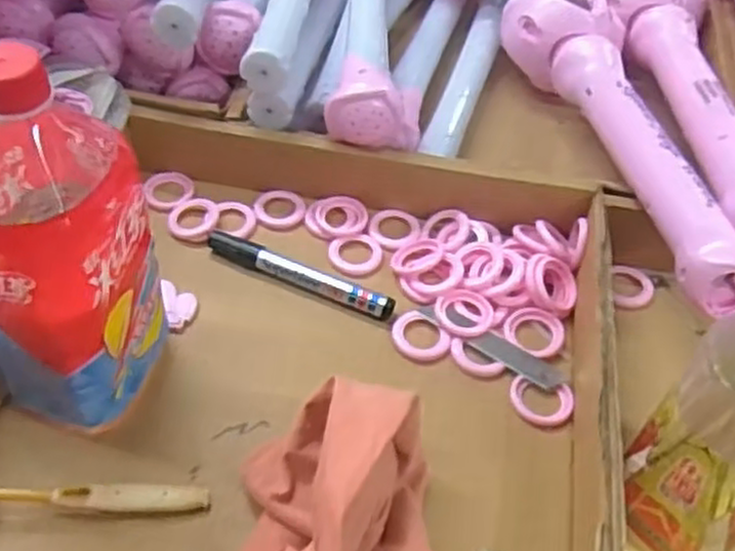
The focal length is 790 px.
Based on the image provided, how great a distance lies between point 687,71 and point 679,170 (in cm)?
14.2

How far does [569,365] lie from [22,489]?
1.069ft

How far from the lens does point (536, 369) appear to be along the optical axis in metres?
0.492

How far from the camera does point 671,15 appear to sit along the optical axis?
2.121 ft

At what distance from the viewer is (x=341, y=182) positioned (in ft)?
1.865

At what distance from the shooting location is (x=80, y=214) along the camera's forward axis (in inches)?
13.49

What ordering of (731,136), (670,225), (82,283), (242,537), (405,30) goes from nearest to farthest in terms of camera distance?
1. (82,283)
2. (242,537)
3. (670,225)
4. (731,136)
5. (405,30)

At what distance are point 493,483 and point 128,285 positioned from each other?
23.0 centimetres

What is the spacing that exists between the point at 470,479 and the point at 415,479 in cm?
3.9

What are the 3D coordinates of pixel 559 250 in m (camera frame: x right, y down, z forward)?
(0.128, -0.017, 0.536)

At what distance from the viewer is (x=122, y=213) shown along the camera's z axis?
1.223 ft

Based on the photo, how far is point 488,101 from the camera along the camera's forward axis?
675mm

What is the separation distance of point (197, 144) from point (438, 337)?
223mm

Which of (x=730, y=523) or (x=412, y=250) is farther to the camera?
(x=412, y=250)

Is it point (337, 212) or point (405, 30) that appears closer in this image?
point (337, 212)

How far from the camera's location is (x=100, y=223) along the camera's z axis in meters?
0.355

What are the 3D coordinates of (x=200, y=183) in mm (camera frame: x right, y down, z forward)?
(-126, -69, 583)

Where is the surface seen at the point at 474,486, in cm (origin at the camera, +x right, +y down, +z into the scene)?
(6.0, 11.9, 44.8)

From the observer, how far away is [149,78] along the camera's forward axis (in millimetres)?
609

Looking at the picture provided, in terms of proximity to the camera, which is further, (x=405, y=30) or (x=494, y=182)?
(x=405, y=30)

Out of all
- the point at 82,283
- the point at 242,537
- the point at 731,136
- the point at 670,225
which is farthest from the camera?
the point at 731,136

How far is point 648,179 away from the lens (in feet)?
1.690

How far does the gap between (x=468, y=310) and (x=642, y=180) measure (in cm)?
14.0
